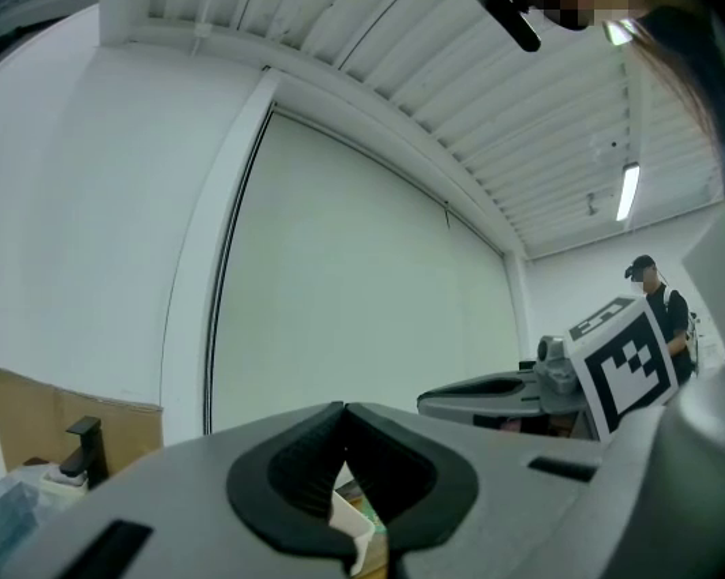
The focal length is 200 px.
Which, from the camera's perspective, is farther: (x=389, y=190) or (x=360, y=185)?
(x=389, y=190)

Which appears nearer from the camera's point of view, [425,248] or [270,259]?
[270,259]

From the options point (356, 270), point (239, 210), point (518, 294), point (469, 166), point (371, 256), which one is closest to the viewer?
point (239, 210)

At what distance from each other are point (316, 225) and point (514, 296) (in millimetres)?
3387

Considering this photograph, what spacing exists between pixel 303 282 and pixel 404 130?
1.576 metres

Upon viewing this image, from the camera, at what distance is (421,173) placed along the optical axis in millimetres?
1807

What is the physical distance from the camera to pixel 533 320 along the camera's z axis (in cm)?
298.8

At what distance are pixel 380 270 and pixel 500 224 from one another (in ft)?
8.681

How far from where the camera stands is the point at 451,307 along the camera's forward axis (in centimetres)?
167.0

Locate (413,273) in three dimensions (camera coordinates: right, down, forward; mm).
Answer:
(360, -117, 1435)

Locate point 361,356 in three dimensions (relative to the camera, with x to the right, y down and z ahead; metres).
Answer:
(-0.001, 0.335, 0.993)

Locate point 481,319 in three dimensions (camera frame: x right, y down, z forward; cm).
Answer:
(127.6, 30.3, 203.3)

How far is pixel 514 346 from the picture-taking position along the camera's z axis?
2.685 meters

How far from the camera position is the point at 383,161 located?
160.0 centimetres

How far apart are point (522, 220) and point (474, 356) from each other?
2.569 meters

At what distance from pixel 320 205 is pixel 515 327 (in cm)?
337.6

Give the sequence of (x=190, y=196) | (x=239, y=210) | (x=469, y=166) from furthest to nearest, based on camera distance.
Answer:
1. (x=469, y=166)
2. (x=239, y=210)
3. (x=190, y=196)

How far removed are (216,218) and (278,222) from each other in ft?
1.257

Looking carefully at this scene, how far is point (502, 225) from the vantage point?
279.4cm

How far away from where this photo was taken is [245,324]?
0.700m

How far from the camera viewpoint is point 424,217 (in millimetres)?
1775

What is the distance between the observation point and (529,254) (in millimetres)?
3677

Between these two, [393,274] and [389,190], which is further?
[389,190]
